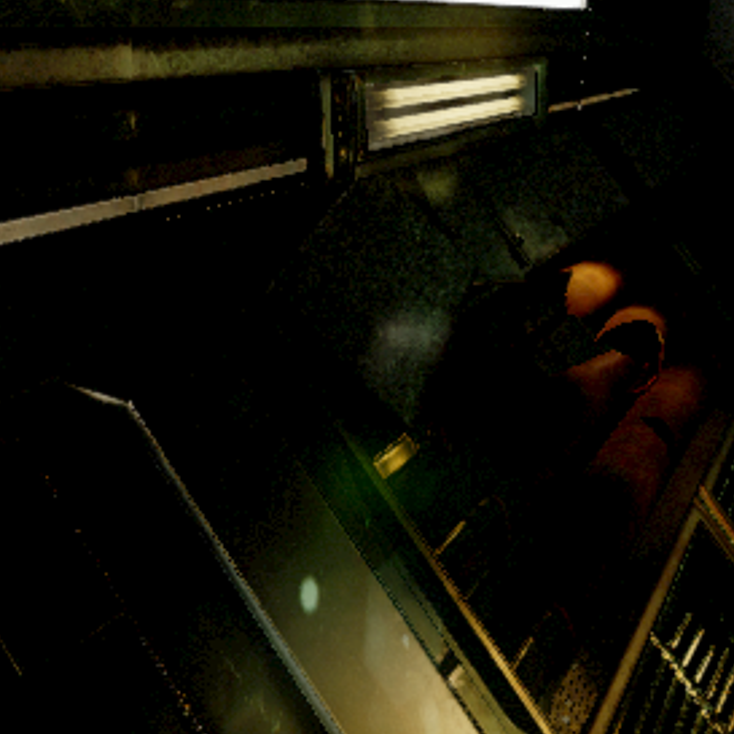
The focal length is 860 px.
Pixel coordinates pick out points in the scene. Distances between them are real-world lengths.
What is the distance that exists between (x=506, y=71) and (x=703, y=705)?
9.33 feet

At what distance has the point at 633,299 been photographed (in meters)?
4.44

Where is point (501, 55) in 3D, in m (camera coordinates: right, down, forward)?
(0.66, -1.53, 3.98)

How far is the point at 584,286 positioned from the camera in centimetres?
390

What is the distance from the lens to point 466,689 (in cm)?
217

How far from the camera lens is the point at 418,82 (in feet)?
11.1

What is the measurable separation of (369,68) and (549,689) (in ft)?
7.19

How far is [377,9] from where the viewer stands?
3003mm

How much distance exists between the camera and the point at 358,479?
242cm

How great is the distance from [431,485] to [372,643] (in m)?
0.92

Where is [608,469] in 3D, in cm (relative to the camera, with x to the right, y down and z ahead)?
(97, 39, 345)

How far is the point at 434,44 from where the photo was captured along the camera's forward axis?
3.41 metres

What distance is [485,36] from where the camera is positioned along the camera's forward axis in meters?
3.78

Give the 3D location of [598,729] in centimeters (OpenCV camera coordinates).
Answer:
(67, 100, 256)

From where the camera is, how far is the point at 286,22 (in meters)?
2.61
